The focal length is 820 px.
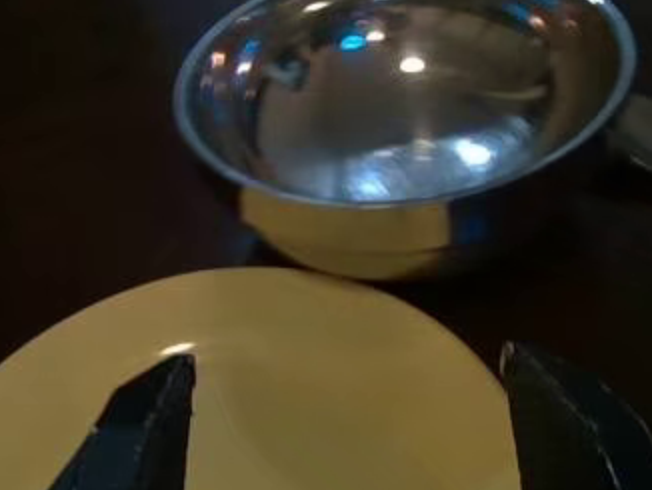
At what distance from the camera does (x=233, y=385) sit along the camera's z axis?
0.283 m

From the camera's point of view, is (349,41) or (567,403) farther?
(349,41)

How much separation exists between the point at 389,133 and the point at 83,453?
260 mm

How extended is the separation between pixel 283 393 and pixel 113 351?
69mm

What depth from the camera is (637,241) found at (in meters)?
0.310

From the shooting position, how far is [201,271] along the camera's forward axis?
0.336 meters

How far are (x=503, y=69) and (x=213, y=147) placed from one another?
12.2cm

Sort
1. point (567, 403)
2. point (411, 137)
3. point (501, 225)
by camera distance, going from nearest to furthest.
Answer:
point (567, 403), point (501, 225), point (411, 137)

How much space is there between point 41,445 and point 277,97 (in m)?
0.161

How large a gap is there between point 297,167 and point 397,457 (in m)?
0.119

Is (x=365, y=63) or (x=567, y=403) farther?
(x=365, y=63)

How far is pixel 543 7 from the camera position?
32.5 cm

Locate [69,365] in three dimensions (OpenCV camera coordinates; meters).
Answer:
(-0.096, 0.045, 0.295)

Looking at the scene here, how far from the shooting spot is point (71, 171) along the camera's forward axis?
406mm

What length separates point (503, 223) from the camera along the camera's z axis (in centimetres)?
26.3

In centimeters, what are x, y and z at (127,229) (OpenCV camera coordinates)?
(-9.0, -0.7, 36.3)

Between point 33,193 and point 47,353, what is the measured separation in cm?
12.7

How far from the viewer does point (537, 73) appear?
1.049 ft

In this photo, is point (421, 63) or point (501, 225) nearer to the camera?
point (501, 225)

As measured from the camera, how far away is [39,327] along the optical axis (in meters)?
0.326

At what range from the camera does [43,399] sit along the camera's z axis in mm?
287

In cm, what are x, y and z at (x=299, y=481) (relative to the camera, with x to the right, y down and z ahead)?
(-0.9, 7.5, 25.4)

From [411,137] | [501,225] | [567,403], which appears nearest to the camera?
[567,403]
